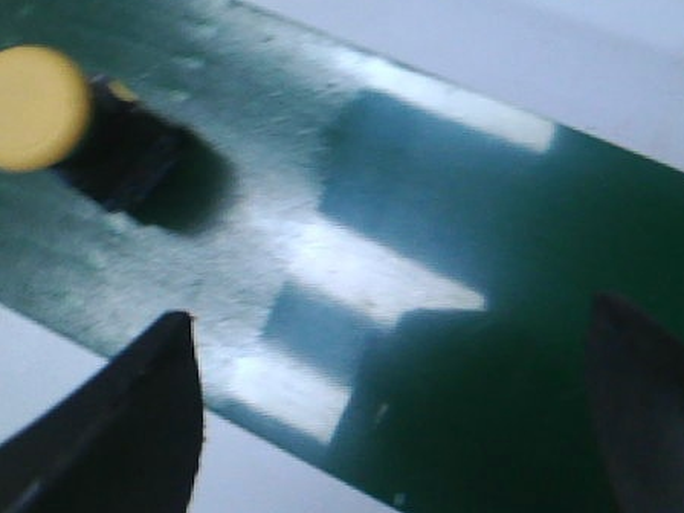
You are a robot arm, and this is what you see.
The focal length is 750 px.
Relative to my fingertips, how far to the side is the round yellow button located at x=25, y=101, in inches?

left: 4.3

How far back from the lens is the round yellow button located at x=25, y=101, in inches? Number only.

8.7

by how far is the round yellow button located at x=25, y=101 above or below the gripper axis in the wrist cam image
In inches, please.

up: 0.3

